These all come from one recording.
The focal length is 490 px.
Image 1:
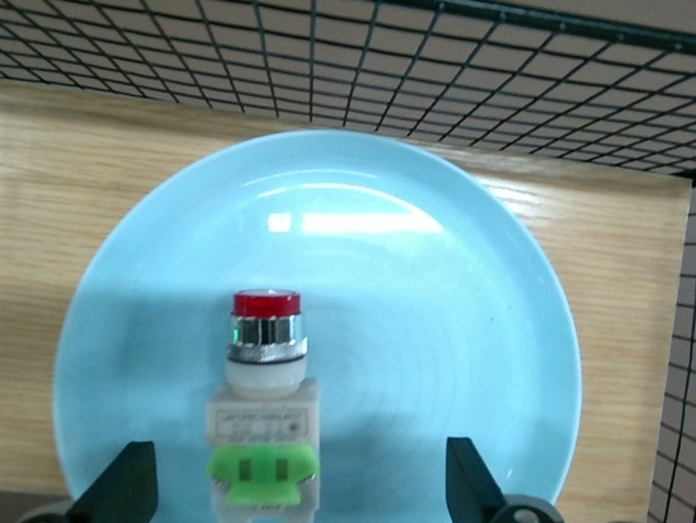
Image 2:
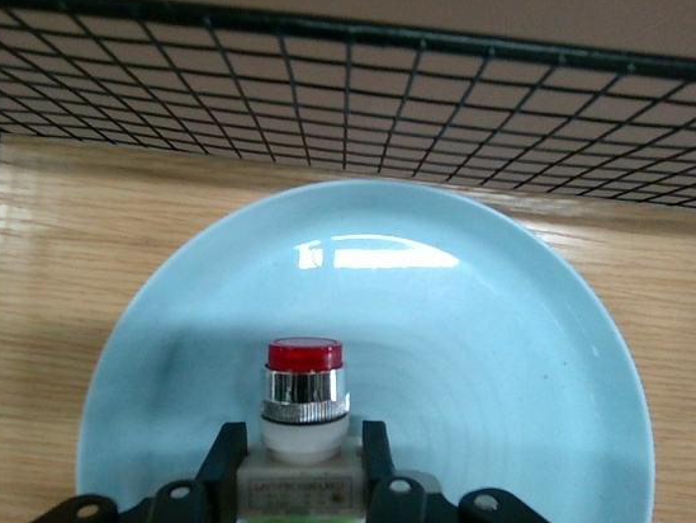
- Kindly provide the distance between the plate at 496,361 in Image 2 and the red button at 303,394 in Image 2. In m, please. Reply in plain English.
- Estimated: 0.076 m.
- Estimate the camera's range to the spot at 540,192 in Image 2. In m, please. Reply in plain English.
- About 0.189 m.
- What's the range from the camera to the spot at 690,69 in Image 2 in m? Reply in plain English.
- Looks like 0.096 m.
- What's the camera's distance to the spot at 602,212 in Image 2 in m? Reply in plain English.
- The camera is 0.190 m from the spot at 602,212 in Image 2.
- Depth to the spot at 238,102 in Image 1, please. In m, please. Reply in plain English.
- Depth: 0.176 m.
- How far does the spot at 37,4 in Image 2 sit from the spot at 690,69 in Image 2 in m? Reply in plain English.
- The distance is about 0.126 m.
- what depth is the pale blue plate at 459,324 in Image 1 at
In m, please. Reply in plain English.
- Close to 0.194 m.
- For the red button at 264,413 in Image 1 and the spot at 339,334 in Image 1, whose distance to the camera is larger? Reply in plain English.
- The spot at 339,334 in Image 1 is further.
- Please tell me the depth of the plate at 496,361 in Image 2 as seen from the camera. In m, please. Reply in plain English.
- Maybe 0.178 m.
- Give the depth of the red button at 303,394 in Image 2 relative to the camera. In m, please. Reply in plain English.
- Its depth is about 0.140 m.
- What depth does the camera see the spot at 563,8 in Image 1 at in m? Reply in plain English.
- Its depth is about 0.152 m.
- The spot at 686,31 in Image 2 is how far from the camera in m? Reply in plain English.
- Estimated at 0.221 m.
